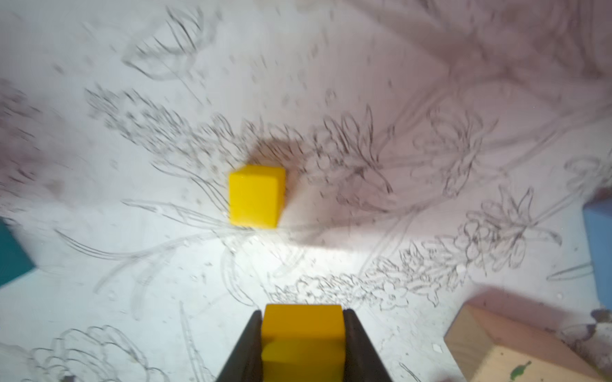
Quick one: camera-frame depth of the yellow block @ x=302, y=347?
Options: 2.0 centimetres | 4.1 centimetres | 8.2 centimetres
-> 8.2 centimetres
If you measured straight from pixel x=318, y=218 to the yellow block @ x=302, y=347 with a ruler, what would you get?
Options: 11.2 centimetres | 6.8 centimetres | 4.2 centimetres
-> 6.8 centimetres
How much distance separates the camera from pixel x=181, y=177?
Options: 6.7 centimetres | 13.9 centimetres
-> 13.9 centimetres
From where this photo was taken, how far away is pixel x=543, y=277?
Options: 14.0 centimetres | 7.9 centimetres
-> 14.0 centimetres
